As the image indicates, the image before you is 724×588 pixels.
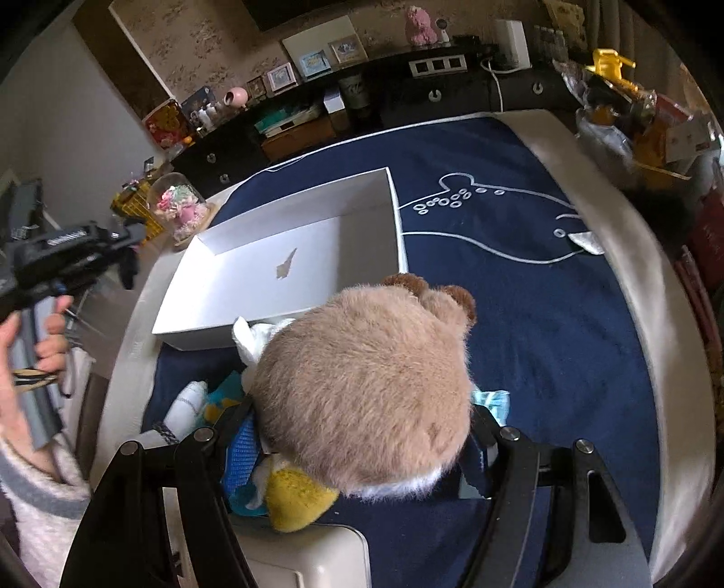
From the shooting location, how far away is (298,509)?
14.0 cm

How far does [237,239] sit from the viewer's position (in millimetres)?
368

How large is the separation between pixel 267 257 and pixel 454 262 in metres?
0.23

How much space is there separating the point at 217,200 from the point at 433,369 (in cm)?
61.5

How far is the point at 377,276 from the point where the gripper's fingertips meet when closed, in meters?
0.15

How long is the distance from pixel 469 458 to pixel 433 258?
0.669 ft

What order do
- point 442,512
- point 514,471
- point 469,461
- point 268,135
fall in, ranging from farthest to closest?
point 268,135 → point 442,512 → point 469,461 → point 514,471

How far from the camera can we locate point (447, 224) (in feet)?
0.88

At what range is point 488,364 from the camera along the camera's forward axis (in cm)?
18.5

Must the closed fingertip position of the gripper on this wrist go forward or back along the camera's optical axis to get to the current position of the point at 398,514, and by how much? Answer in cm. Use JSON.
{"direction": "forward", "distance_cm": 2.0}

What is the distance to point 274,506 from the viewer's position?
0.13 m

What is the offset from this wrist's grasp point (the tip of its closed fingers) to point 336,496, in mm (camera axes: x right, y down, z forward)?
(-13, 96, 31)

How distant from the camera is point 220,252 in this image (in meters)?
0.39

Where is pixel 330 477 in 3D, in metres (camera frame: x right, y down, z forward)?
(-0.007, 0.052, 0.072)

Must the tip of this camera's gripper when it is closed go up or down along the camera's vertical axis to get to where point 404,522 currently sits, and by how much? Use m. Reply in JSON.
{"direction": "down", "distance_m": 0.111}

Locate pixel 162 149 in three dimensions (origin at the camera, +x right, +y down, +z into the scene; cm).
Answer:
(-137.1, -113.2, 140.6)

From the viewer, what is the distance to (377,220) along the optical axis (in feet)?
1.00

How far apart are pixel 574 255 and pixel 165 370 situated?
48.8cm

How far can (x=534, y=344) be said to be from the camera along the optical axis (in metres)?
0.18

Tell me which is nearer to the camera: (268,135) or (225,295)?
(225,295)

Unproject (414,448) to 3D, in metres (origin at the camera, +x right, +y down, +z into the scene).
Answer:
(0.017, 0.040, 0.070)

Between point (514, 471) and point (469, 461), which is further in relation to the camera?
point (469, 461)

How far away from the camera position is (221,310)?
0.32 meters

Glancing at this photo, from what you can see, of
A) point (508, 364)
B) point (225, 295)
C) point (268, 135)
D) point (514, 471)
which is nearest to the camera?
point (514, 471)

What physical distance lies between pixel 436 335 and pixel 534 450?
2.02 inches

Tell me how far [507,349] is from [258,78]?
1.49 meters

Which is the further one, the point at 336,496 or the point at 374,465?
the point at 336,496
